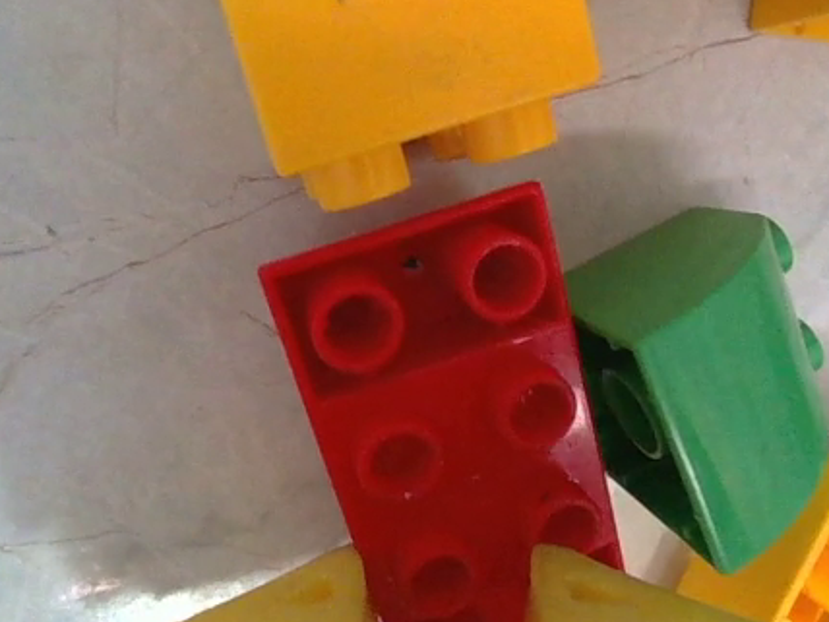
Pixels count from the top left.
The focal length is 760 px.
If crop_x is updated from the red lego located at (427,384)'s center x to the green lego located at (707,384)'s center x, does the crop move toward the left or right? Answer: Right
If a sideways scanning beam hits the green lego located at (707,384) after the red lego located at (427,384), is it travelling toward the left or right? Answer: Right
